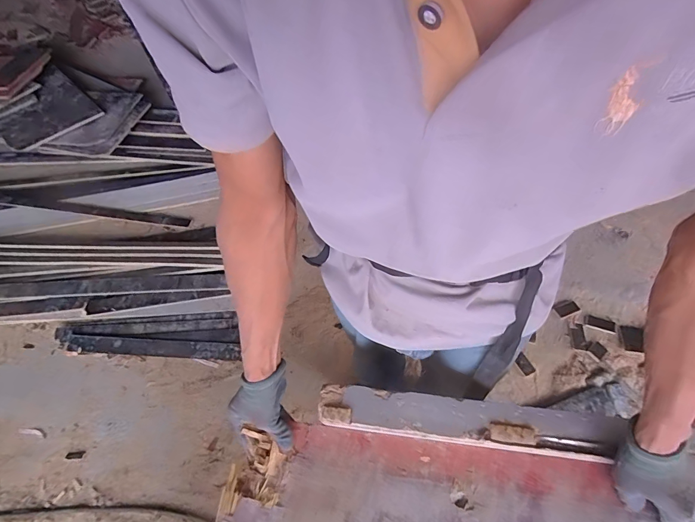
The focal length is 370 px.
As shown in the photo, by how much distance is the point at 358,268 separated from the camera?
0.458 m

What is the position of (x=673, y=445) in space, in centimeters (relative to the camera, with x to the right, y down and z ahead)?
(37.7, 21.3, 42.9)

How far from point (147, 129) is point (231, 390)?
1.705 m

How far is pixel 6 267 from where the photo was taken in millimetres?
1699

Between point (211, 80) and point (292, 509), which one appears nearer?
point (211, 80)

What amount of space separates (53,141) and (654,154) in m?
2.805

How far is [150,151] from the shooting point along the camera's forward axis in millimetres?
2172

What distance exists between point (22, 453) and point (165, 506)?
598 millimetres

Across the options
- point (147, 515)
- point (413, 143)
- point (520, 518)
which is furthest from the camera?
point (147, 515)

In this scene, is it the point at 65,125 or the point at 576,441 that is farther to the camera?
the point at 65,125

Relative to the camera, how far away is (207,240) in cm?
176.9

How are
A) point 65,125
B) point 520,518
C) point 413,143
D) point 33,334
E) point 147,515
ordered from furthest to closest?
point 65,125
point 33,334
point 147,515
point 520,518
point 413,143

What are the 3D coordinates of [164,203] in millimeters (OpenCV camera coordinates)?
(-975, -307, 1979)

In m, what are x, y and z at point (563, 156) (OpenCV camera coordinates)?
(0.124, -0.060, 0.214)

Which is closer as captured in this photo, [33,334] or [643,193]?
[643,193]

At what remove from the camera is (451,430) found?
54.1 centimetres

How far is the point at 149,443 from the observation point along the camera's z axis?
1302 millimetres

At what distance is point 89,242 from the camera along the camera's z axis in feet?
6.064

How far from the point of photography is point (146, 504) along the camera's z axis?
47.32 inches

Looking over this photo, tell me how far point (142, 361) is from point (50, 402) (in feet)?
1.208

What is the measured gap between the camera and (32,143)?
218.3 cm

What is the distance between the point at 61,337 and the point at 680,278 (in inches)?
77.60

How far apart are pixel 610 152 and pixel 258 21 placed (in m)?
0.205
